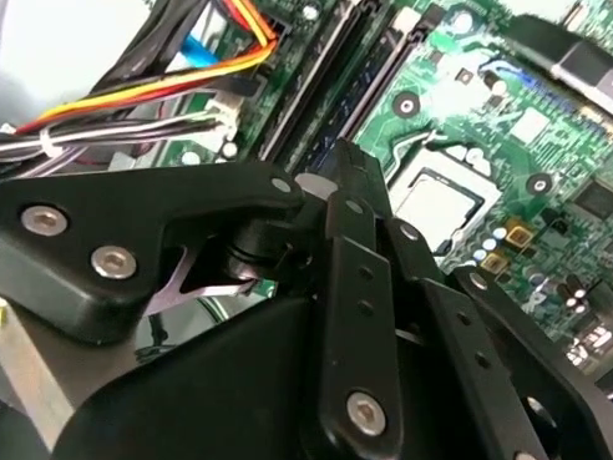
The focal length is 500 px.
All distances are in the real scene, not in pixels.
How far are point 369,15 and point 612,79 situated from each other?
8.5 centimetres

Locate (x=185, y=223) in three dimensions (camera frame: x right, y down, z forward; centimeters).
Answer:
(-2.3, -0.1, 9.4)

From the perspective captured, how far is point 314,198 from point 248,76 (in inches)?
2.60

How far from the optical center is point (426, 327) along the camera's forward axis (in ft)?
0.317

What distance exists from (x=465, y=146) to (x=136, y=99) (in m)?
0.138

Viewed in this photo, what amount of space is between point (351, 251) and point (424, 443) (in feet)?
0.126

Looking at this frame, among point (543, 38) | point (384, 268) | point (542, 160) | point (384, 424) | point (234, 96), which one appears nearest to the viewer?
point (384, 424)

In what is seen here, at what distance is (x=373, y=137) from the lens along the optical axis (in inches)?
8.47

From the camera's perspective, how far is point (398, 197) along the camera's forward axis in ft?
0.739

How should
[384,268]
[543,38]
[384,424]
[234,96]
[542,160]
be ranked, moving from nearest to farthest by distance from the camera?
[384,424] < [384,268] < [543,38] < [234,96] < [542,160]

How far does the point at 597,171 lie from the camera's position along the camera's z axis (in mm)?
221

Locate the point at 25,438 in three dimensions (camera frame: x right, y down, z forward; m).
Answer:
(-0.142, 0.105, 0.255)

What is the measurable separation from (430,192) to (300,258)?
0.124 meters

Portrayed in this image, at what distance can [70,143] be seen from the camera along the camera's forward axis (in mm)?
160

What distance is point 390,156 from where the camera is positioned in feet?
0.720

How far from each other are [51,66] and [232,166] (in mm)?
154

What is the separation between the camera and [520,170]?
222mm

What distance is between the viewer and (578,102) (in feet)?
0.448

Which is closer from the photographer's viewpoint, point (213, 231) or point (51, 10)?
point (213, 231)

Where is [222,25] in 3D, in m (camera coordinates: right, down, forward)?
(-0.034, -0.082, 0.193)

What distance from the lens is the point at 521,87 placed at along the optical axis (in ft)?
0.657

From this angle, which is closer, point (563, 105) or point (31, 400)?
point (31, 400)

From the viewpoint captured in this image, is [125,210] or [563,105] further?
[563,105]
